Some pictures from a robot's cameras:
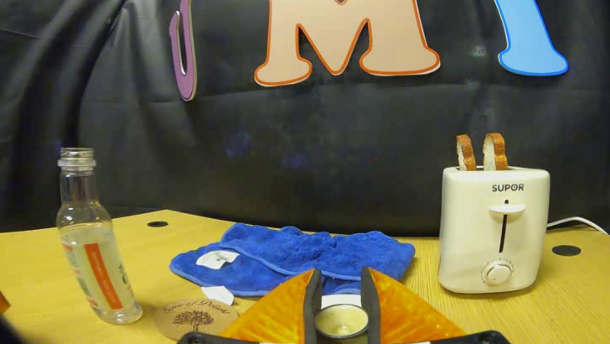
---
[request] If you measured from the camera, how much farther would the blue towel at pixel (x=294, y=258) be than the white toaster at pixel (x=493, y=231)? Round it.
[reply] It's 5 inches deeper.
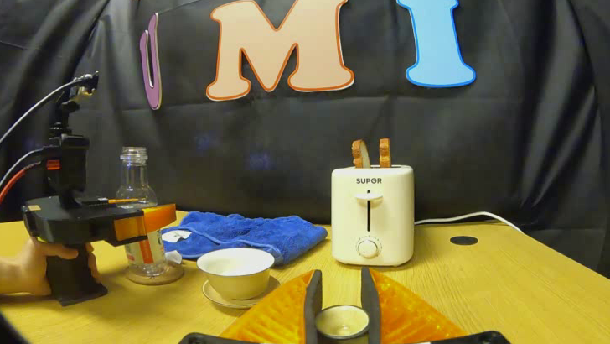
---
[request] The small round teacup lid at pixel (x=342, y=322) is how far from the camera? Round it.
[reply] Roughly 4 inches from the viewpoint.
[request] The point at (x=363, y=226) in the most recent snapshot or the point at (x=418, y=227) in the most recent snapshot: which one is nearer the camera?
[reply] Pretty sure it's the point at (x=363, y=226) in the most recent snapshot.
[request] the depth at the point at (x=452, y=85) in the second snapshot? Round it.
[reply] It's 19 inches away.
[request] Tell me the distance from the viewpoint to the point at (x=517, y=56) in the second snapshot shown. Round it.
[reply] Roughly 17 inches from the viewpoint.
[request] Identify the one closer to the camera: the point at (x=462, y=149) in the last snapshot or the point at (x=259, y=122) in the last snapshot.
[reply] Going with the point at (x=462, y=149) in the last snapshot.
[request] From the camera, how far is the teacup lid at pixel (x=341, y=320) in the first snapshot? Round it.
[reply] Looks like 4 inches.
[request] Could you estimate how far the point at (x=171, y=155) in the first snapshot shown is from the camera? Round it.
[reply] Roughly 27 inches.
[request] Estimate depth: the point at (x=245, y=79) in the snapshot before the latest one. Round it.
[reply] Depth: 22 inches.
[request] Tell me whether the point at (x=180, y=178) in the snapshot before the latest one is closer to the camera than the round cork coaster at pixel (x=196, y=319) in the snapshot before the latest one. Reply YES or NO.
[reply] NO.
